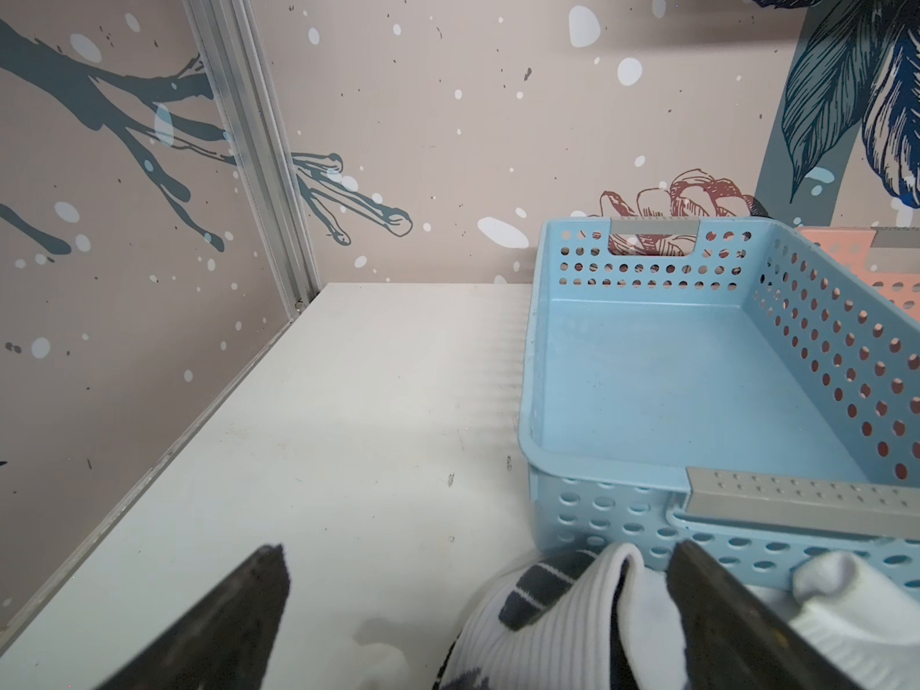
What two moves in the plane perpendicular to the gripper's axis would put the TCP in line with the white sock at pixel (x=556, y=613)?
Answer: 3.1 centimetres to the right, 6.1 centimetres down
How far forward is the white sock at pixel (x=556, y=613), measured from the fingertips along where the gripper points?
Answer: 2.3 centimetres
